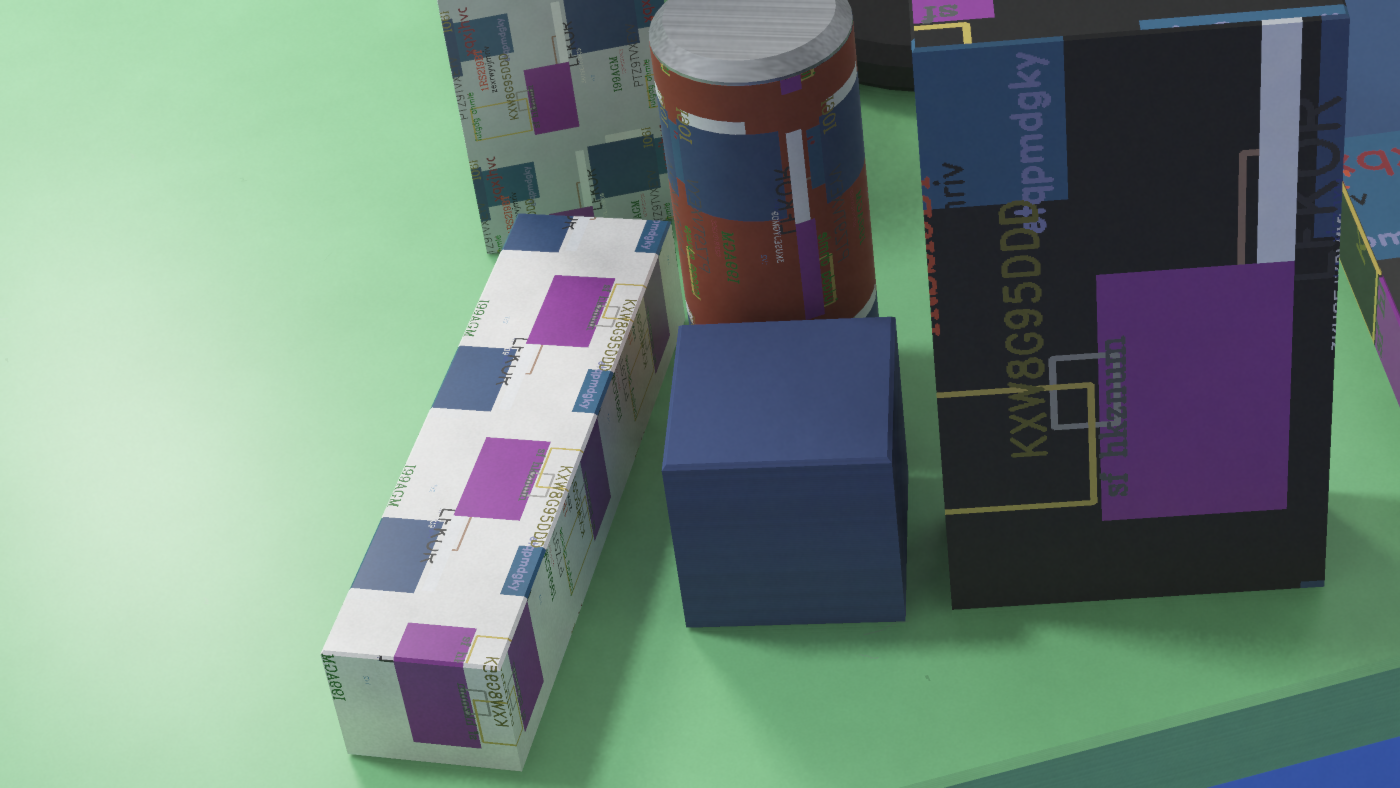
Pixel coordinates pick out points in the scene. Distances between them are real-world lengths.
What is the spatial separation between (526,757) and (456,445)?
0.297 feet

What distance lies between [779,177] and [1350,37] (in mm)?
241

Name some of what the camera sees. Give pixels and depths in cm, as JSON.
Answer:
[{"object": "box", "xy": [1132, 290], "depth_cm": 68.2}, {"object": "can", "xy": [765, 158], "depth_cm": 73.5}]

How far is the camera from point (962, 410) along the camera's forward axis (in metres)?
0.707

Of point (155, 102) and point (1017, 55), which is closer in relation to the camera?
point (1017, 55)

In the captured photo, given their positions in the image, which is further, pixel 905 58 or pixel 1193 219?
pixel 905 58

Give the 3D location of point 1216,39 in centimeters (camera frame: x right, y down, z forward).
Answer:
(11.5, -7.9, 63.6)

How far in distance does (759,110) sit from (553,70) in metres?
0.145

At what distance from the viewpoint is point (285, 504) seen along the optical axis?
814 millimetres

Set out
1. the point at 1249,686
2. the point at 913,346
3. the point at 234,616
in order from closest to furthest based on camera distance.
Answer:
the point at 1249,686, the point at 234,616, the point at 913,346

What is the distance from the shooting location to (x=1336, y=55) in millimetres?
638

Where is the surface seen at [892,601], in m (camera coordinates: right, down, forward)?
(0.050, 0.054, 0.746)

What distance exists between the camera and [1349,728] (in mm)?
733

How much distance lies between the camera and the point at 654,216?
0.896 m

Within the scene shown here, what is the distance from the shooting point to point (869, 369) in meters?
0.741

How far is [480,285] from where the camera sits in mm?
883

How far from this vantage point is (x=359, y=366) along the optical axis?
0.859 meters

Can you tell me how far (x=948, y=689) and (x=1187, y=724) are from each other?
2.40 inches
